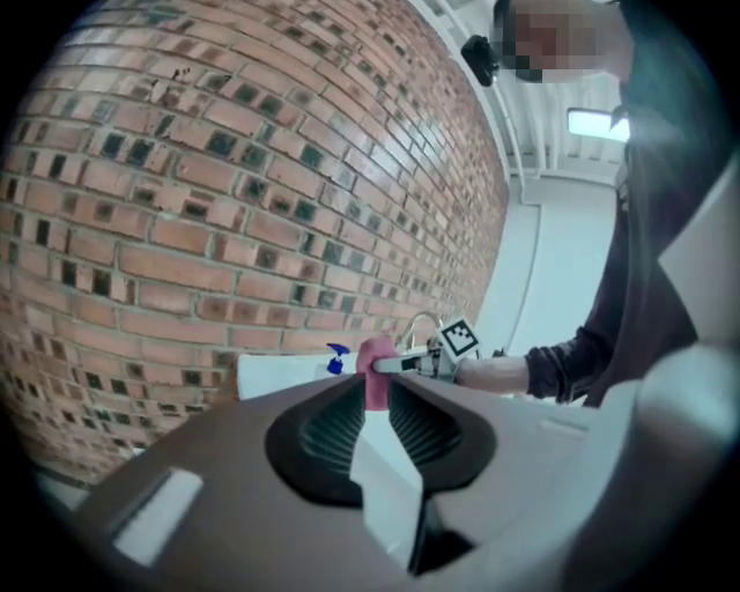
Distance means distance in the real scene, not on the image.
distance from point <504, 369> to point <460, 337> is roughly 87 millimetres
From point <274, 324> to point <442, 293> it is 798 millimetres.
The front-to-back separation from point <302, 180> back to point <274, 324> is 54 millimetres.
